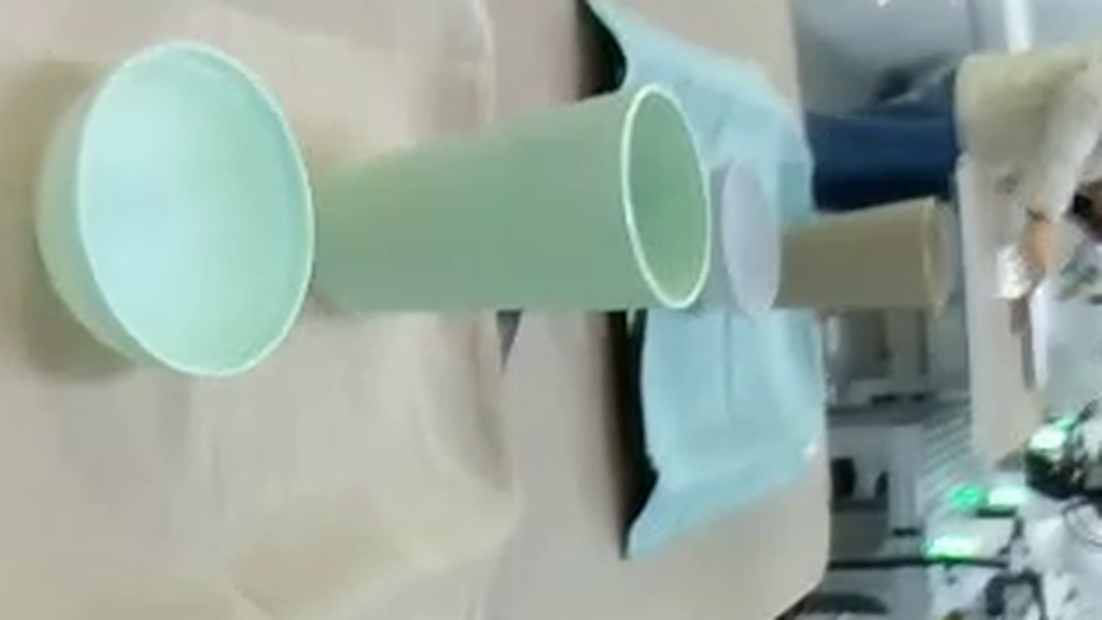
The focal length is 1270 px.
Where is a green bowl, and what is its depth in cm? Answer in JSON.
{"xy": [180, 211], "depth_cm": 46.0}
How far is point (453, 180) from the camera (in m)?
0.51
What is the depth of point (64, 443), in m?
0.45
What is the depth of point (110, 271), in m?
0.43
